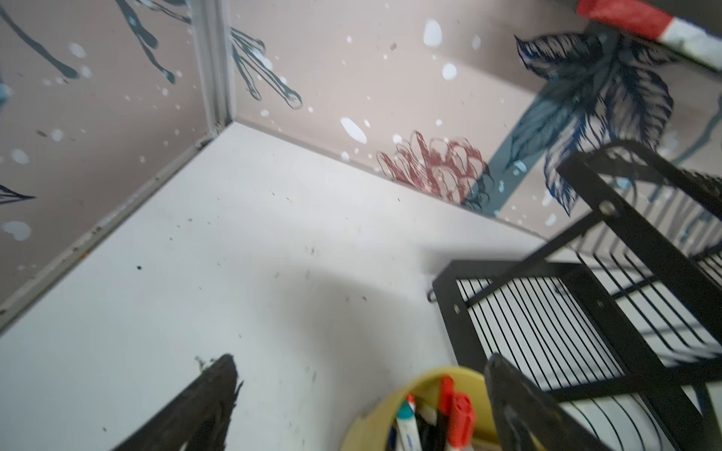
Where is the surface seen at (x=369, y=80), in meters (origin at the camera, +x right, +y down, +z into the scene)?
(0.017, -0.235, 0.459)

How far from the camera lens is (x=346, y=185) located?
484mm

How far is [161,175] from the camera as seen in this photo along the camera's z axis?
0.436 meters

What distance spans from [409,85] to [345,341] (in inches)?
15.92

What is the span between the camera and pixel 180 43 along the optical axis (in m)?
0.398

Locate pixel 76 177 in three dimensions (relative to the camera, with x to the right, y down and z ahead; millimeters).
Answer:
(-353, -50, 316)

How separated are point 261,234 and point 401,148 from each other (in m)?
0.322

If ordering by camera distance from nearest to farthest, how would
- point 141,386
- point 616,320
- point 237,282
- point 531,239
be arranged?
point 141,386 < point 237,282 < point 616,320 < point 531,239

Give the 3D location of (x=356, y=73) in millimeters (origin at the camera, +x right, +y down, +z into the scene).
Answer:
(-5, -245, 454)

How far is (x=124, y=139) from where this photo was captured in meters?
0.361

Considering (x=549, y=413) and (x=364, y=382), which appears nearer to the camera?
(x=549, y=413)

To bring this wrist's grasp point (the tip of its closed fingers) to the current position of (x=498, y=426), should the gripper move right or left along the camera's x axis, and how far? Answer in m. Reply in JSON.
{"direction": "right", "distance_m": 0.048}

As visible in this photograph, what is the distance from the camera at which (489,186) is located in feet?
1.807

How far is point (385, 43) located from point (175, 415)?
0.485 m

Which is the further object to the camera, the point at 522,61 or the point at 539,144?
the point at 539,144

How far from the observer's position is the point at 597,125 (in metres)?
0.441

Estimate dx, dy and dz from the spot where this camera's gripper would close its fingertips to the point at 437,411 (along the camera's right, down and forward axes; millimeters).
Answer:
(56, 76, 85)

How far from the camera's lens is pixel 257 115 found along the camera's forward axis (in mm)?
536

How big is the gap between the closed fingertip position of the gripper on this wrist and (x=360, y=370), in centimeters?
23.2

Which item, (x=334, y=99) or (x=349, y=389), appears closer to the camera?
(x=349, y=389)

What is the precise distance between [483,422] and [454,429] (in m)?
0.036

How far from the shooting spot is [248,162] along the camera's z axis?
45.0cm

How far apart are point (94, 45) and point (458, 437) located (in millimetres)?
504

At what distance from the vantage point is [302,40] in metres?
0.436

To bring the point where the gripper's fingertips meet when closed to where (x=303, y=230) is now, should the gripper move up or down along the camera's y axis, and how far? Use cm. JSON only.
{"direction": "up", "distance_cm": 3.6}

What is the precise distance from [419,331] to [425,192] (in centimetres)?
31.8

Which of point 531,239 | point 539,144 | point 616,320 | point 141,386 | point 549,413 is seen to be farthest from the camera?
point 531,239
